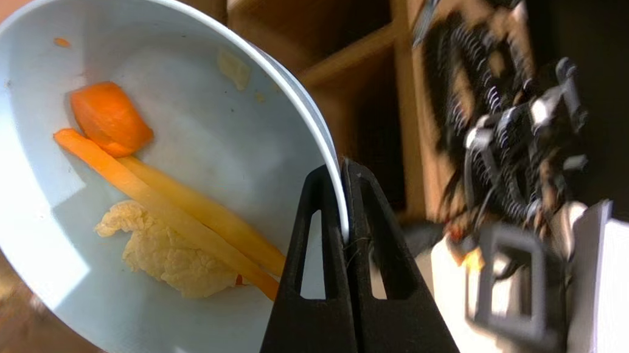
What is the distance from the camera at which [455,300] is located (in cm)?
30.8

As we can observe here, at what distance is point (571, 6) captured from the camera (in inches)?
26.23

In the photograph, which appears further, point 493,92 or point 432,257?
point 493,92

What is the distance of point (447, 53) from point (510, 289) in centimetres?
21.4

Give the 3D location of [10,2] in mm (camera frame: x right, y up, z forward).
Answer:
(-354, 204, 456)

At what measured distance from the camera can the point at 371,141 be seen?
0.489 meters

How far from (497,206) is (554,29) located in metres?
0.495

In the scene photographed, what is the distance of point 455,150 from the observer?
332 mm

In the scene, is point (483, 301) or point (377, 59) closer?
point (483, 301)

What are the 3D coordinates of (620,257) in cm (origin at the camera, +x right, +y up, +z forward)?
(29.3, -7.8, 37.4)

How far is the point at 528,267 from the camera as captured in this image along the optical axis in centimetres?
34.3

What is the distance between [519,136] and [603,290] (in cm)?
15.9

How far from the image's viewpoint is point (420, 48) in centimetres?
34.7

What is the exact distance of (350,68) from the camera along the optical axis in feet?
1.290

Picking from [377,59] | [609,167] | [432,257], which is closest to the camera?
[432,257]

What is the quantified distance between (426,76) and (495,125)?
11.0cm

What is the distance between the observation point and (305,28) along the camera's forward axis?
600mm
